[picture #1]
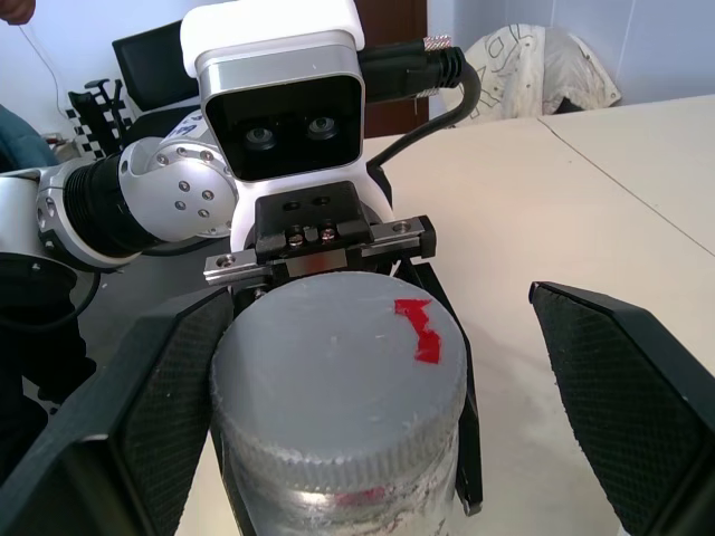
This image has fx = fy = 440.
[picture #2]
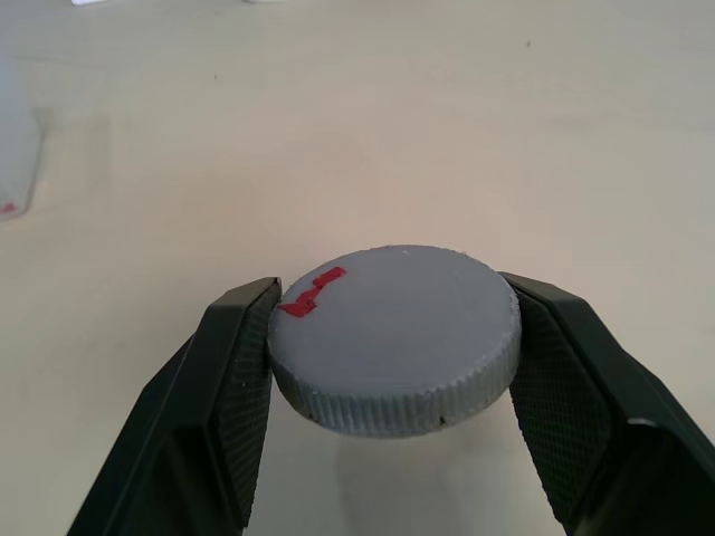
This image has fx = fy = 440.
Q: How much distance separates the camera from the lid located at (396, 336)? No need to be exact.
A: ~3 inches.
